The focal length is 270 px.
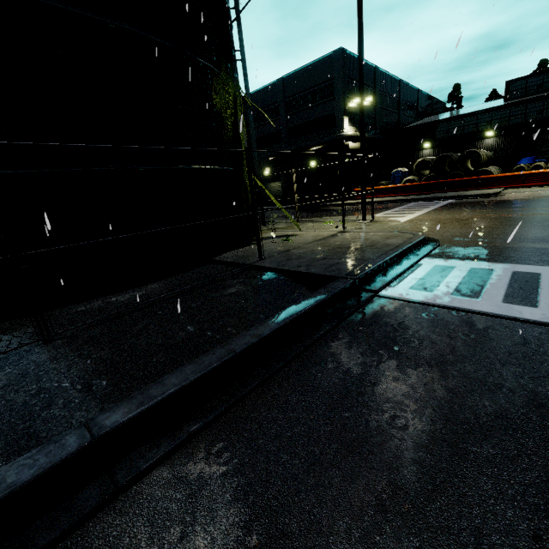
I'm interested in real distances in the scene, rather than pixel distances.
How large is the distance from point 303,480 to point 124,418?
1.65 metres

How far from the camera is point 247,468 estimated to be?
2199 mm

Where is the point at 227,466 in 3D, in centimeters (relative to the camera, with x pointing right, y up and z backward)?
(-38, -156, -224)

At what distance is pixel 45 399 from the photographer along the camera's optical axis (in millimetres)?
3293

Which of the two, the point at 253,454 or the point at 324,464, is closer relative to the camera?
the point at 324,464

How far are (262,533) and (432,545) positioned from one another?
3.36 feet

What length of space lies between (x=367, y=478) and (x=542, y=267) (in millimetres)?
6256

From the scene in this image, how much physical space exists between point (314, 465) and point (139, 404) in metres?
1.70

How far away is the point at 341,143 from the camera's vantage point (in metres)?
30.3

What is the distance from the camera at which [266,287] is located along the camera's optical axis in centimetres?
616

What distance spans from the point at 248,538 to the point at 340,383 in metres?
1.63

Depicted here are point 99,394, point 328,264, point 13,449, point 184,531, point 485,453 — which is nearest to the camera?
point 184,531

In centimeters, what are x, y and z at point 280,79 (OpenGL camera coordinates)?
(68, 2366, -3328)

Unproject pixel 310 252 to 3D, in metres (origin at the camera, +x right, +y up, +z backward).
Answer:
(1.06, 0.65, -8.14)

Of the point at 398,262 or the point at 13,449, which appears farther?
the point at 398,262

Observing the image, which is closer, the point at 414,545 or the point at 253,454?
the point at 414,545

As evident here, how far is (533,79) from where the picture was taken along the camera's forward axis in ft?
91.9

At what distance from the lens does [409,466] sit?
207 cm

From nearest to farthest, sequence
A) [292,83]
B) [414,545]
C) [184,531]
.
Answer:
[414,545] < [184,531] < [292,83]

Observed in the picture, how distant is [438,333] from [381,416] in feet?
5.96

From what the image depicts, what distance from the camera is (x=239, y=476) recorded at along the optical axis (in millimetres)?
2146

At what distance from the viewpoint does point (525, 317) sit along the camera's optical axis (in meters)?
3.88

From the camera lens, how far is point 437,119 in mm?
31766
